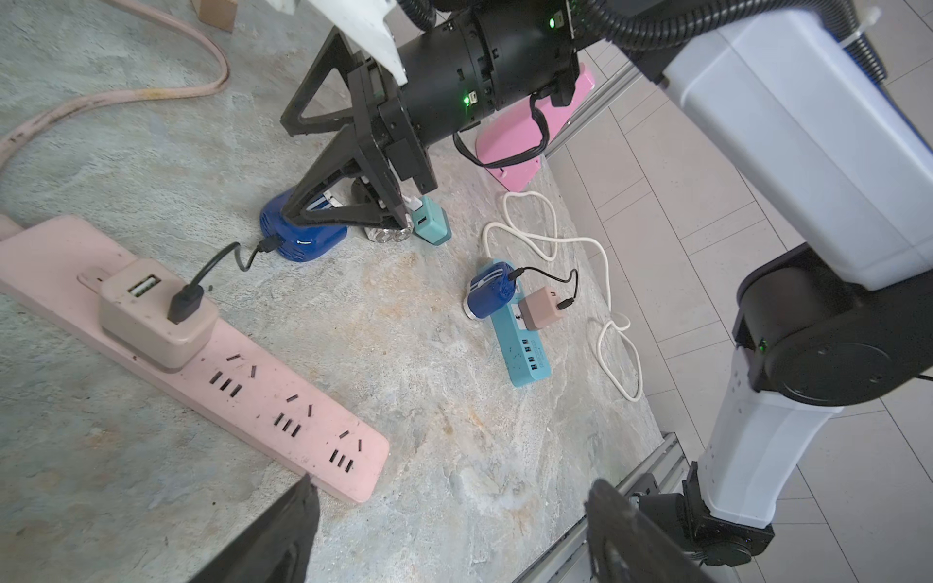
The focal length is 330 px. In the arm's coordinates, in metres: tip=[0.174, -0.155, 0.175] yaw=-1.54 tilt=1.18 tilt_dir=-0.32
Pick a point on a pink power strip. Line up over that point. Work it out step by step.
Pink power strip: at (234, 383)
Where the gripper would land: (276, 515)
Error right in the picture ~ -0.048 m
Error up in the picture ~ 0.065 m
Picture right, in the arm's axes = (cos(yaw), sin(yaw)) = (cos(-1.54), sin(-1.54)) = (0.031, -1.000)
Picture up, in the arm's axes = (-sin(yaw), cos(yaw)) = (1.000, 0.031)
Move = error right * picture right + error up * picture up = -0.048 * (0.031, -1.000) + 0.065 * (1.000, 0.031) = (0.064, 0.050) m
New position = tip + move = (0.174, -0.155) + (0.064, 0.050) = (0.238, -0.105) m
Distance to move = sqrt(0.064**2 + 0.050**2) = 0.081 m
Already lined up (within 0.02 m)? 0.081 >= 0.02, so no
